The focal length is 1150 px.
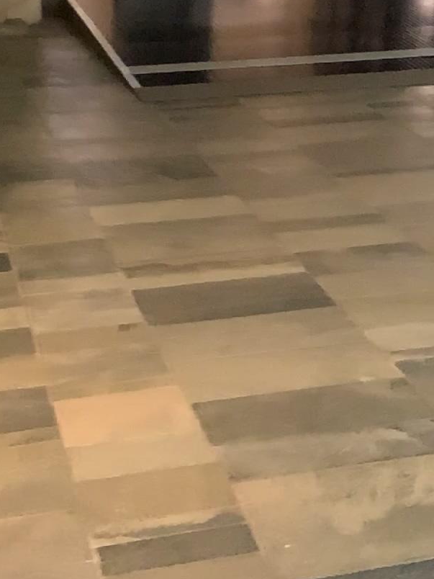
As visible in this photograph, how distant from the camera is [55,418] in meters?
2.93

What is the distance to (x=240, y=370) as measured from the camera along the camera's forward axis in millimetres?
3181

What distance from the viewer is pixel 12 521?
254 cm

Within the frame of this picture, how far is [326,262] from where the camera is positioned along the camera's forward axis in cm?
388

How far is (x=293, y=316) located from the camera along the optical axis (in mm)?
3500

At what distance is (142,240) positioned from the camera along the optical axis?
404cm
